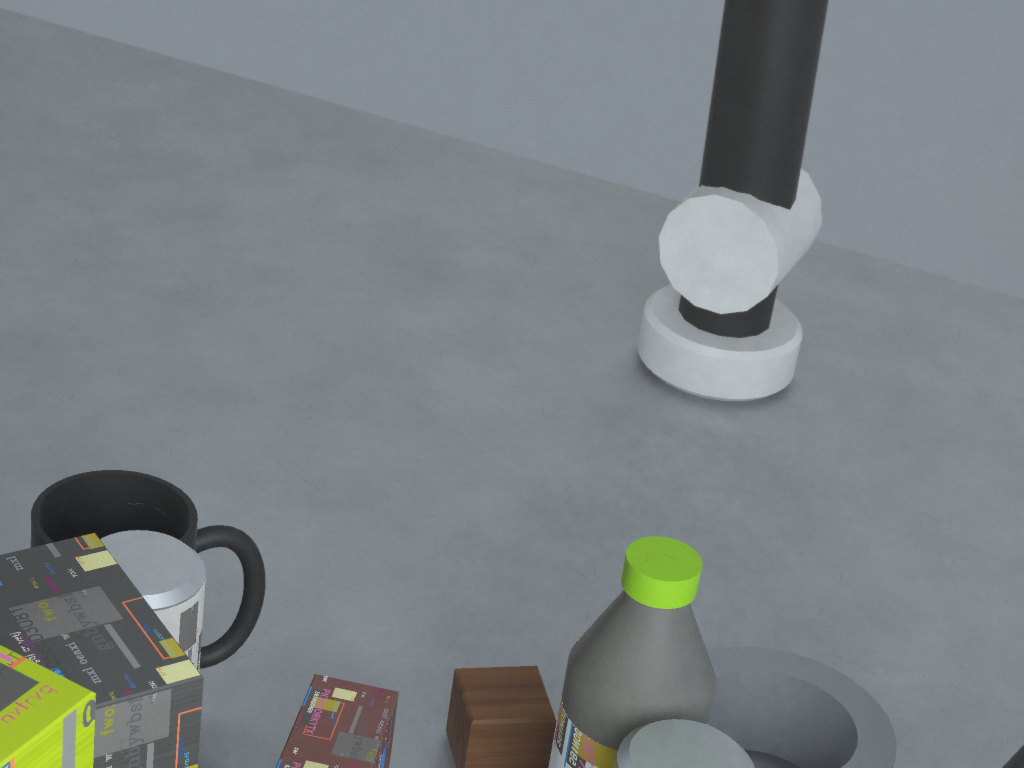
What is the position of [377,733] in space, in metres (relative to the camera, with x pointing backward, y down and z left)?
(-0.939, 0.152, 0.058)

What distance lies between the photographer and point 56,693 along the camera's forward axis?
66.2 centimetres

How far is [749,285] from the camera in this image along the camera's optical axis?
1274 millimetres

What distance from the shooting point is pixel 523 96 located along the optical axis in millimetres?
3688

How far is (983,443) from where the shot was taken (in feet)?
4.30

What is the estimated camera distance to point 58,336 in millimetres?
1282

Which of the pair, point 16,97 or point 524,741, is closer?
point 524,741

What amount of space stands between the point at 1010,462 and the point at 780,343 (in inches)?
6.08

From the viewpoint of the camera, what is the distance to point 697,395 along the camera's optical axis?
1316 mm

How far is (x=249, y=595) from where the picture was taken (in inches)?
38.85

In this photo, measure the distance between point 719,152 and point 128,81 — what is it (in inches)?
21.42

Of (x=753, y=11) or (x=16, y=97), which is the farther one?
(x=16, y=97)

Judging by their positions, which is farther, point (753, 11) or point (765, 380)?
point (765, 380)

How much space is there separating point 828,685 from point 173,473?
1.254 feet

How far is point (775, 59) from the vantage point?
1224 mm

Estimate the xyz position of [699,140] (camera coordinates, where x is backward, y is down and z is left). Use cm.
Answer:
(-362.2, -40.8, -31.4)
